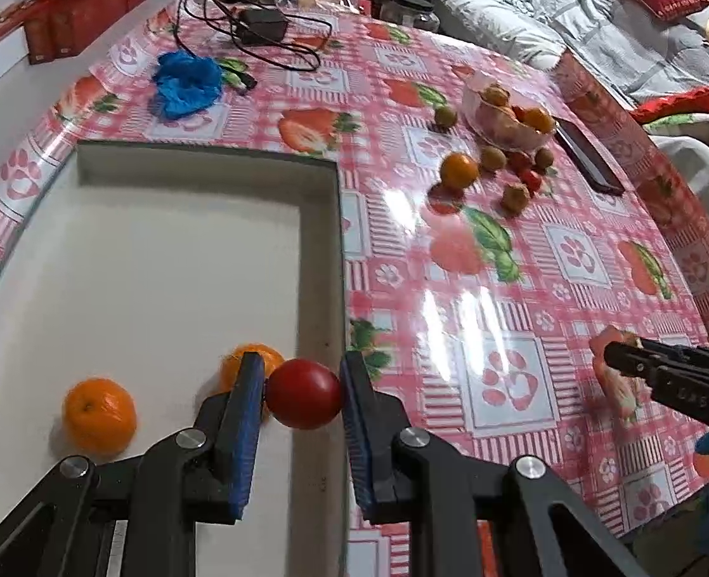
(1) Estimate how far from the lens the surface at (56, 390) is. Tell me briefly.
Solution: Relative to the camera, the surface at (56, 390) sits at a depth of 6.3 inches.
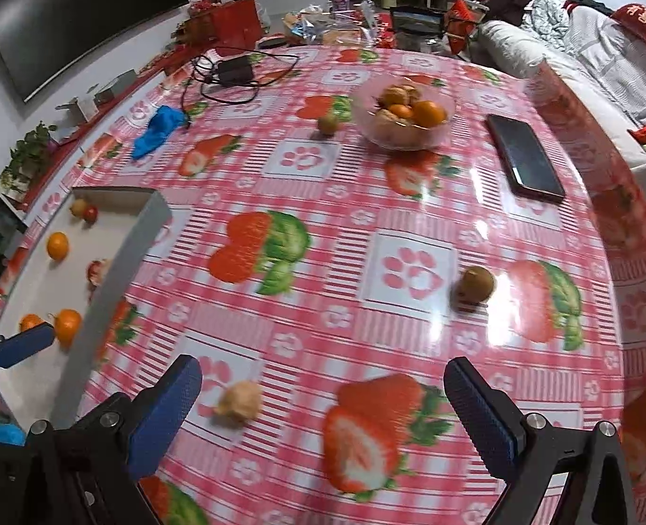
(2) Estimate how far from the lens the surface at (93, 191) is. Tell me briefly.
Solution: Relative to the camera, the surface at (93, 191) sits at a depth of 11.2 inches.
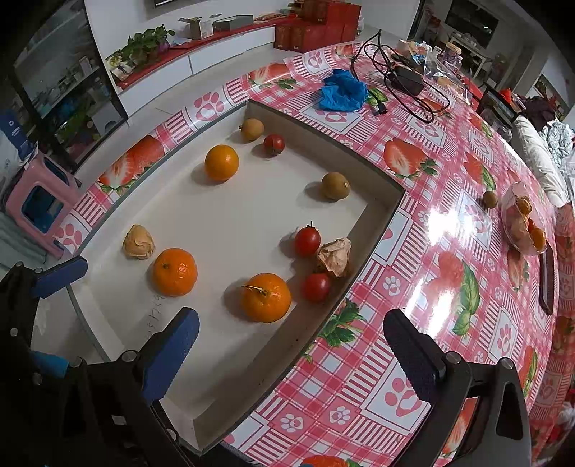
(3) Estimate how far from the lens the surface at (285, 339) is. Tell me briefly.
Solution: Relative to the camera, the surface at (285, 339) sits at a depth of 6.4 inches.
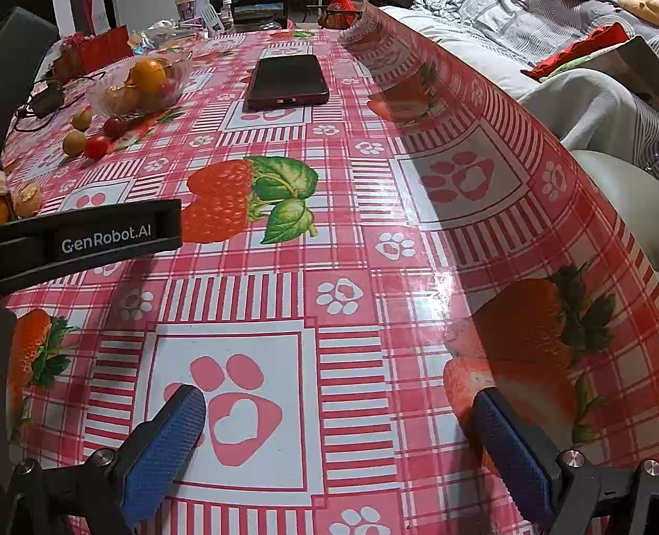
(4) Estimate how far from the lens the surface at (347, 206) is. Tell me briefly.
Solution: Relative to the camera, the surface at (347, 206) sits at a depth of 6.8 inches.
